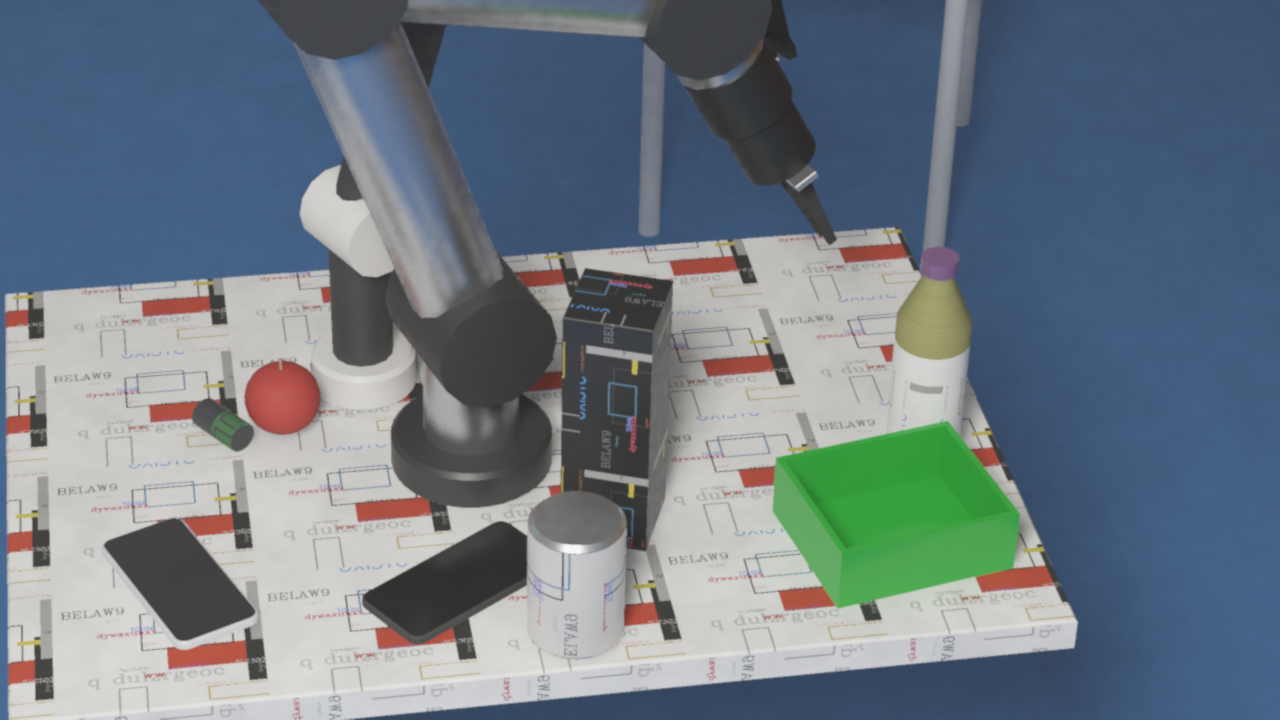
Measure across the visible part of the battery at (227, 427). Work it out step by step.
True span ≈ 5.6 cm
Edges: (195, 406), (249, 442)
Apparent span = √((249 - 195)² + (442 - 406)²) = 65 px
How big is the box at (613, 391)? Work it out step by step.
True span ≈ 18.1 cm
Edges: (610, 499), (618, 273)
Apparent span = √((618 - 610)² + (499 - 273)²) = 226 px
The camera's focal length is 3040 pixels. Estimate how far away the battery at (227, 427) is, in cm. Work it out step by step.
Distance = focal length × true span / apparent span = 3040 × 5.6 / 65 = 261.9 cm
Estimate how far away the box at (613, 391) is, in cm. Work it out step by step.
Distance = focal length × true span / apparent span = 3040 × 18.1 / 226 = 243.5 cm
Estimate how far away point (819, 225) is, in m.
2.523
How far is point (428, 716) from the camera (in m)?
3.263
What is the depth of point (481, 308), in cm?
234.5
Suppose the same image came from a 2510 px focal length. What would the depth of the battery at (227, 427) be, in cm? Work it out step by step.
Distance = focal length × true span / apparent span = 2510 × 5.6 / 65 = 216.2 cm
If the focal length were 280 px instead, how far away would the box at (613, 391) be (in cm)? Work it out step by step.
Distance = focal length × true span / apparent span = 280 × 18.1 / 226 = 22.4 cm
